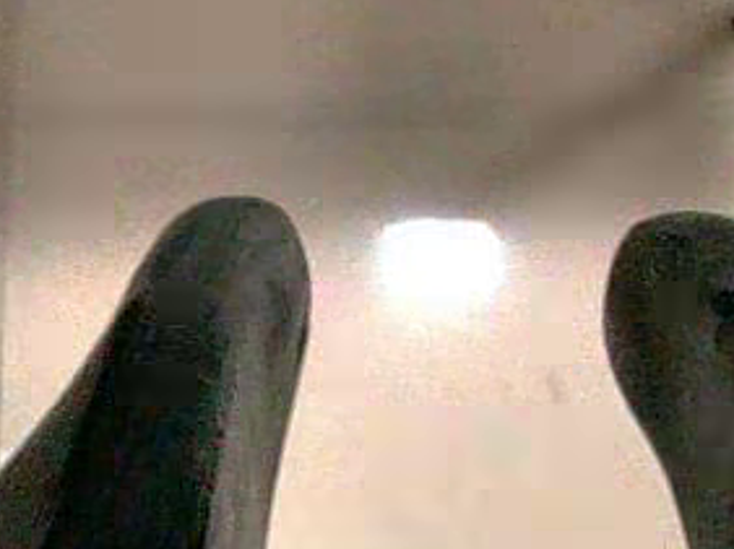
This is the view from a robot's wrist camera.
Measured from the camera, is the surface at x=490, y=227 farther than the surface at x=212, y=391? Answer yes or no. Yes
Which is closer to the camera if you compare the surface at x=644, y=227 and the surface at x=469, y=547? The surface at x=644, y=227
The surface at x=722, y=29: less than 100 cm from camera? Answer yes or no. Yes
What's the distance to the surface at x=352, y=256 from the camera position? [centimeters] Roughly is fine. 65 cm
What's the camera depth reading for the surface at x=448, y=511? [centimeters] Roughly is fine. 65 cm
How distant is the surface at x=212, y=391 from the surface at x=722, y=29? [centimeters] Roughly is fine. 67 cm
